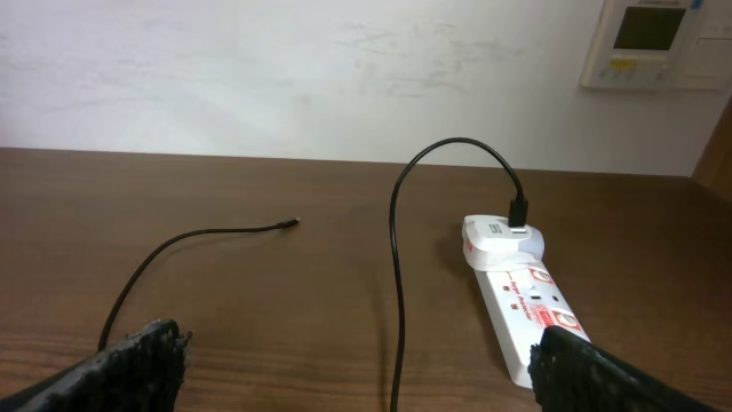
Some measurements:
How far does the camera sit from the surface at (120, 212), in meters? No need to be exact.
roughly 0.46m
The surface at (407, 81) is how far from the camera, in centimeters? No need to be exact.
roughly 56cm
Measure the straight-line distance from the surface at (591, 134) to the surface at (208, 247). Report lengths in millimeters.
roughly 594mm
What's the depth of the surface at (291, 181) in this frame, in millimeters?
roughly 552mm
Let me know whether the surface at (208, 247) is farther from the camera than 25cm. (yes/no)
yes
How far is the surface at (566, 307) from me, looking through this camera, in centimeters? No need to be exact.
roughly 31cm
